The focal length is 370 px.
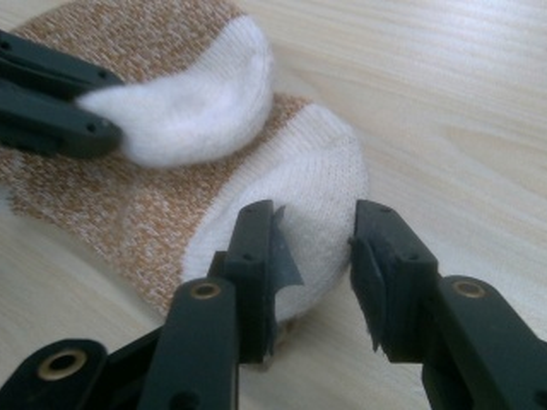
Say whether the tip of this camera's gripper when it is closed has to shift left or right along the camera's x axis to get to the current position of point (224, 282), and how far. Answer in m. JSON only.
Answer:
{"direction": "left", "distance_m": 0.020}

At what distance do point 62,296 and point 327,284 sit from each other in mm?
138

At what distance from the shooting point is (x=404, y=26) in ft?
0.66

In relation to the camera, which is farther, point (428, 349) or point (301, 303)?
point (301, 303)

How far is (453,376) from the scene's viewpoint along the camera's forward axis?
61mm

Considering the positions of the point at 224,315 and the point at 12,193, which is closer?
the point at 224,315

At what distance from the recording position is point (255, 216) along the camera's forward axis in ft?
0.30

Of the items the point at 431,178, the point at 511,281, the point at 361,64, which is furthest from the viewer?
the point at 361,64

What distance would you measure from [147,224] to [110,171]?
3.2 centimetres

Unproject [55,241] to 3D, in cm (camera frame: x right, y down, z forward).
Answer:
(-10.8, 1.8, 18.6)

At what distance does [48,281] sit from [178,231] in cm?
7.2

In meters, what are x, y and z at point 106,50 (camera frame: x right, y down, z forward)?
(-0.081, -0.075, 0.180)

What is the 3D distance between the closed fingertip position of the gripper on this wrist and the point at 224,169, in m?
0.07

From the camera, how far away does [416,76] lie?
7.43 inches

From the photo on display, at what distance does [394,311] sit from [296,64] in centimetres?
16.3

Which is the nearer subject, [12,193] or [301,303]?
[301,303]

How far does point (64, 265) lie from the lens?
18.0cm

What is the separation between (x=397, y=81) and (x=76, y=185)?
16.5 cm

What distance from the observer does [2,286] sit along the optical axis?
0.18m

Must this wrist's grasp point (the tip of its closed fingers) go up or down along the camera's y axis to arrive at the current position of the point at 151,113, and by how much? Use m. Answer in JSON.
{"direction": "up", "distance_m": 0.044}

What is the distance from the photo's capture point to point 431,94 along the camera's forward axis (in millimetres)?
183

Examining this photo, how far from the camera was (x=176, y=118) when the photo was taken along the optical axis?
0.16 meters

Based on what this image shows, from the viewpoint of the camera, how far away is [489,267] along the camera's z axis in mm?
150

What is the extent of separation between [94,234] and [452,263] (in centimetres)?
15.7

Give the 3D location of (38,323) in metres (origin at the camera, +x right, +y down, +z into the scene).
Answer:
(-0.108, 0.055, 0.171)

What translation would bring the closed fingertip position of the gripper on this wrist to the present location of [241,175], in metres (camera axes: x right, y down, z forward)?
(-0.025, -0.020, 0.053)

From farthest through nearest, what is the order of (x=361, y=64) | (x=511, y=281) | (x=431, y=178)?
(x=361, y=64), (x=431, y=178), (x=511, y=281)
